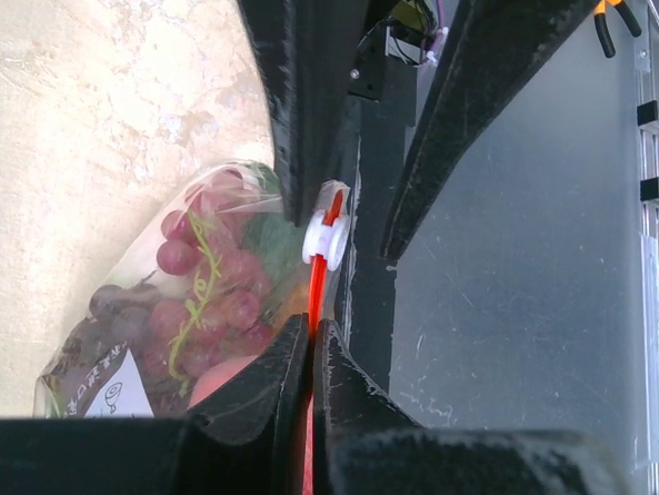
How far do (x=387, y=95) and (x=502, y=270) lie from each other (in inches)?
8.74

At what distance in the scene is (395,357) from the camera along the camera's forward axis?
0.44m

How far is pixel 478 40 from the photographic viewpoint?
2.94 inches

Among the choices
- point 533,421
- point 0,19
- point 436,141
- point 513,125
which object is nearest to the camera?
point 436,141

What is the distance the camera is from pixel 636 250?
63.4cm

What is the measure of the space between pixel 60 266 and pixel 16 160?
77 mm

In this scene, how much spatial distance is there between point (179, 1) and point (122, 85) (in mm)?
90

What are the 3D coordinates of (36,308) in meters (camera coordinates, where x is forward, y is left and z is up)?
(0.322, 0.196, -0.041)

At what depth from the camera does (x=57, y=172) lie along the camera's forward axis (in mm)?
338

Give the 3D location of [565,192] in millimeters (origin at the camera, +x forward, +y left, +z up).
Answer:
(577, -287, 66)

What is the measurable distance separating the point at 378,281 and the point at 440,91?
36.1 centimetres

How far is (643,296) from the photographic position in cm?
63.1

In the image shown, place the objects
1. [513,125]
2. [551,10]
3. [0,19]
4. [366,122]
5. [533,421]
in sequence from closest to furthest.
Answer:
[551,10], [0,19], [366,122], [533,421], [513,125]

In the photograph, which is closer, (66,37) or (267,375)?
(267,375)

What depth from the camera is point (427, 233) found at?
0.47 meters

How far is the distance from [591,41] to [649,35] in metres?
0.15

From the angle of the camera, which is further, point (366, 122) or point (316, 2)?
point (366, 122)

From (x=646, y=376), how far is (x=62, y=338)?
0.67 m

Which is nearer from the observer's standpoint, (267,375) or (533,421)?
(267,375)

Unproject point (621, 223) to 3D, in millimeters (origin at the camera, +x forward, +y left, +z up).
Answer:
(625, -388, 32)

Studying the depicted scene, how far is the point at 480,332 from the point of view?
0.49m

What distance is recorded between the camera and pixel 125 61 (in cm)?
36.8

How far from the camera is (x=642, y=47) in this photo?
2.298 feet
